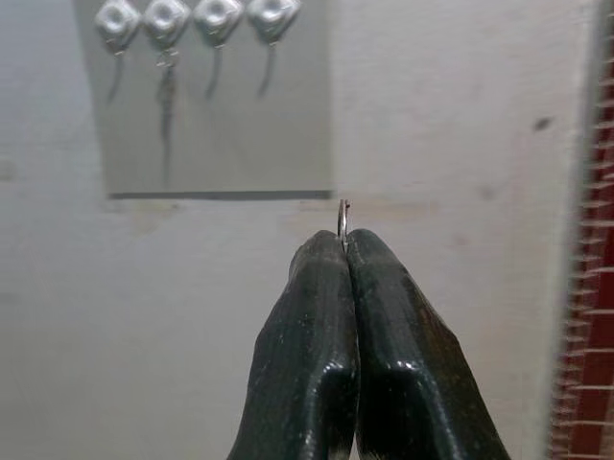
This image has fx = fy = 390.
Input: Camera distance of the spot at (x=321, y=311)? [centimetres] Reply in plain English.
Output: The camera sees the spot at (x=321, y=311) at a depth of 6.4 centimetres.
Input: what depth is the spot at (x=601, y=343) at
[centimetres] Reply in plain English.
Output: From the lens, the spot at (x=601, y=343) is about 45.2 centimetres away.
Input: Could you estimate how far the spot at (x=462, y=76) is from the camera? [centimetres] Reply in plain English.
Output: Seen from the camera, the spot at (x=462, y=76) lies at a depth of 42.0 centimetres.
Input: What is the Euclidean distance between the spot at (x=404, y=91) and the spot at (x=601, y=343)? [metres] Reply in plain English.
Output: The spot at (x=601, y=343) lies at a distance from the spot at (x=404, y=91) of about 0.368 metres.
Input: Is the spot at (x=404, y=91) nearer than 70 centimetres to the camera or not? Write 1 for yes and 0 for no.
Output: 1
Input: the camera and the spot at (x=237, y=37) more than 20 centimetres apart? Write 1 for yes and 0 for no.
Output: 1
